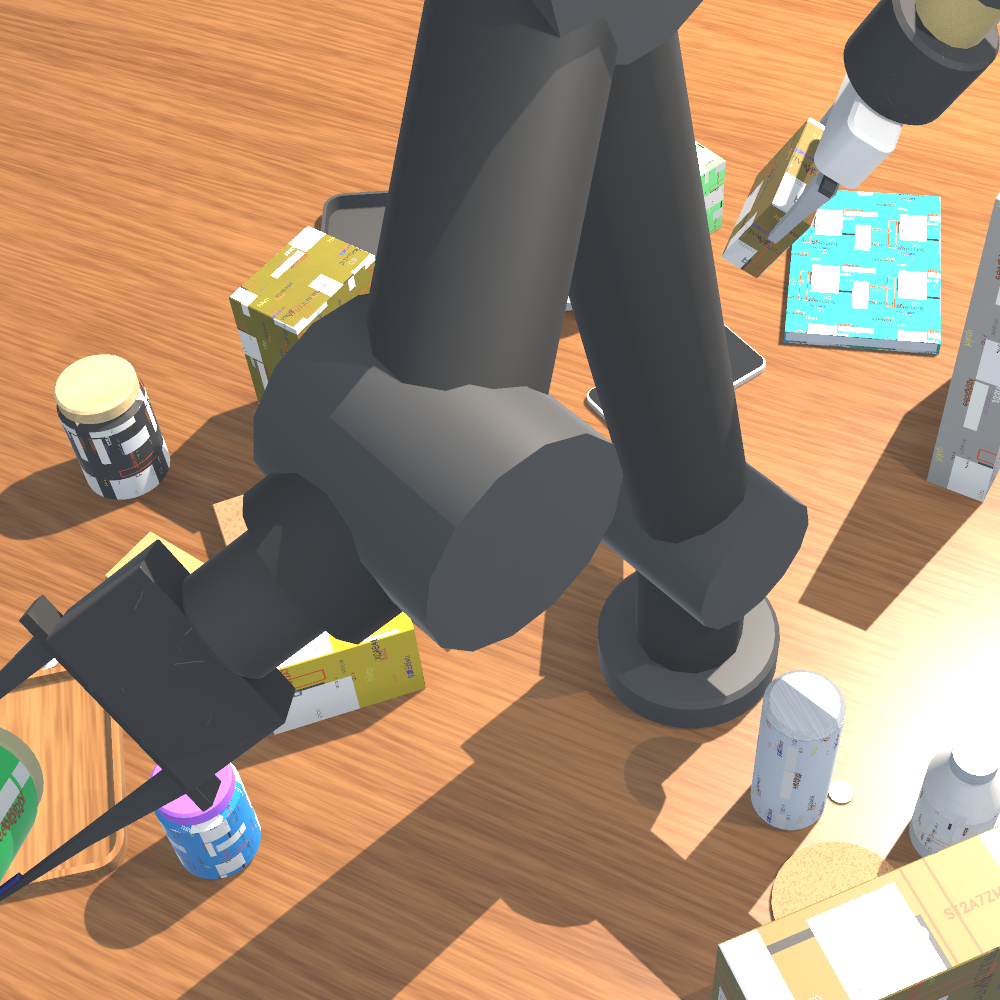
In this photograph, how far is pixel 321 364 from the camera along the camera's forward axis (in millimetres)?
590

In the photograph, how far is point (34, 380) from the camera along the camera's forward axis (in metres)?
1.388

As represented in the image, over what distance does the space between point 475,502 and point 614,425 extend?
0.349 meters

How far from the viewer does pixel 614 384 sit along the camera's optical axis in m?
0.831

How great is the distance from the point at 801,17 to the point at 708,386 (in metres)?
0.973

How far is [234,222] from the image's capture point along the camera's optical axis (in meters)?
1.509

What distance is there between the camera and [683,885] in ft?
3.404

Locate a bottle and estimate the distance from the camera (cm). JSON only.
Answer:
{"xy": [957, 795], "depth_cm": 96.9}

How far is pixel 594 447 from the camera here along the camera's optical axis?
578mm

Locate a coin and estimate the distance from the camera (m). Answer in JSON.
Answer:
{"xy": [841, 792], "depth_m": 1.071}

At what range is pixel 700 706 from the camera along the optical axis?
108.8 cm

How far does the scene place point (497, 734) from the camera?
1122mm

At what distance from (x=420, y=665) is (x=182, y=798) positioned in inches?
8.35

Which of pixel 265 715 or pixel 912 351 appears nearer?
pixel 265 715

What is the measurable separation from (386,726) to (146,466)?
0.321 metres

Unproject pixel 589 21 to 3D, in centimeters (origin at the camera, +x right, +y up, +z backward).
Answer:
(3.4, 18.1, -56.7)

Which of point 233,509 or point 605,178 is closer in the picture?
point 605,178

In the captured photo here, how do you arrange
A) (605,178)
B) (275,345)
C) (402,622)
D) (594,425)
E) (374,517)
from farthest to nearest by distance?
1. (594,425)
2. (275,345)
3. (402,622)
4. (605,178)
5. (374,517)

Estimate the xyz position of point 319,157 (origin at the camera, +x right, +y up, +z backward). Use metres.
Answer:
(-0.188, 0.357, -1.565)
